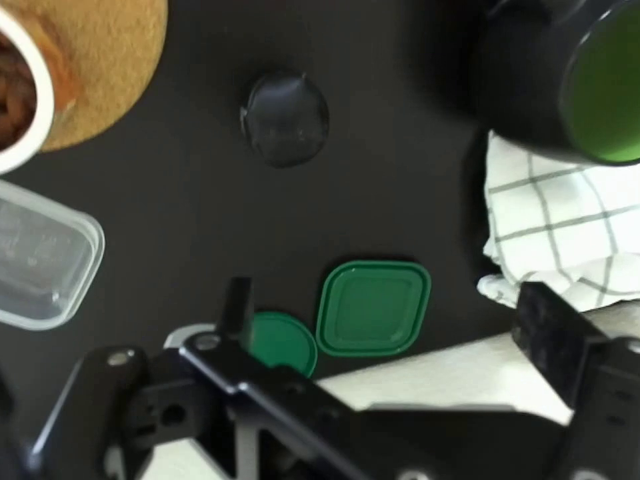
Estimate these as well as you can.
* **the white cloth near (600, 220) vs the dark mug near (636, 80) farther:** the white cloth
* **the spot at (609, 149) depth value:** 26.6cm
* **the spot at (297, 111)/the spot at (280, 307) closer to camera:** the spot at (297, 111)
* **the spot at (445, 335) range from camera:** 44.7cm
* **foreground pick, the spot at (327, 99) vs the spot at (458, 397):** the spot at (327, 99)
* **the spot at (587, 112) depth estimate:** 25.4cm
